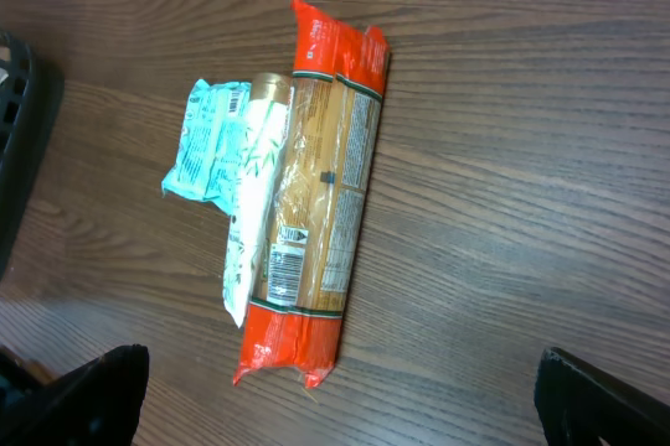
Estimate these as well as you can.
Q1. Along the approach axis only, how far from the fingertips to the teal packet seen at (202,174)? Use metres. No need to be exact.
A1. Roughly 0.29m.

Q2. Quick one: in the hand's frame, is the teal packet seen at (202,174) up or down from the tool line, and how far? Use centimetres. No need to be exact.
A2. Down: 5cm.

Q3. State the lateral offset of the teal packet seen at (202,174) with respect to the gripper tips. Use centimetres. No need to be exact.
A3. Left: 13cm.

